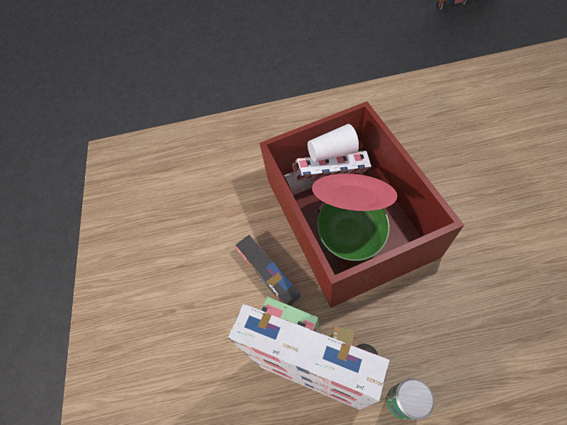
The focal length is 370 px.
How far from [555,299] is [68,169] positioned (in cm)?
251.3

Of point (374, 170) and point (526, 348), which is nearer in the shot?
point (526, 348)

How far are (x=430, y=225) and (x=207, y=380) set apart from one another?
2.019ft

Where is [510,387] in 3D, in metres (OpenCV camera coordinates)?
(0.462, 0.355, 0.752)

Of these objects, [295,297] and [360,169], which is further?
[360,169]

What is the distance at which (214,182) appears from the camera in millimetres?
1082

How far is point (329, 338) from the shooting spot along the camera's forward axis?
523mm

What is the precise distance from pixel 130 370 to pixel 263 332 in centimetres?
47.9

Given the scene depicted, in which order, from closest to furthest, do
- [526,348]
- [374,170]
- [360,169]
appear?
[526,348] < [360,169] < [374,170]

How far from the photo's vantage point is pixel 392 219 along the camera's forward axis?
37.88 inches

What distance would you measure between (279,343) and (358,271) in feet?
0.864

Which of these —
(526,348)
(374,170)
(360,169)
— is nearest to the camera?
(526,348)

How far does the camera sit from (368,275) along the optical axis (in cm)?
77.1

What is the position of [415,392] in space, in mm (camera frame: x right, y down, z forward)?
(235, 319, 657)

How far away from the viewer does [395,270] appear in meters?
0.829

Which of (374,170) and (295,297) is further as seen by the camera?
(374,170)

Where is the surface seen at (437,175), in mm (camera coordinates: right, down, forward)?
(425, -102, 1019)

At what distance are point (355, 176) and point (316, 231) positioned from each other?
0.575ft

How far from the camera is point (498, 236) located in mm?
915

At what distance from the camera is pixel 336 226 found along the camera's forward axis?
904 mm

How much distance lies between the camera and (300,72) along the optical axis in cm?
256.4

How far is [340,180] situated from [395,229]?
200mm

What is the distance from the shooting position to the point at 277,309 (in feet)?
2.633
